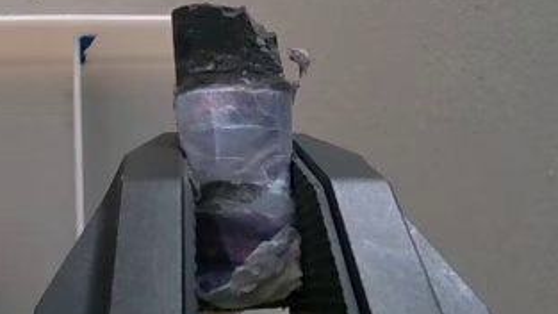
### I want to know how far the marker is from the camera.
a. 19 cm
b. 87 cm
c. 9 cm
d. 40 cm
c

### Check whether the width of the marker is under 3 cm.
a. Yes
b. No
a

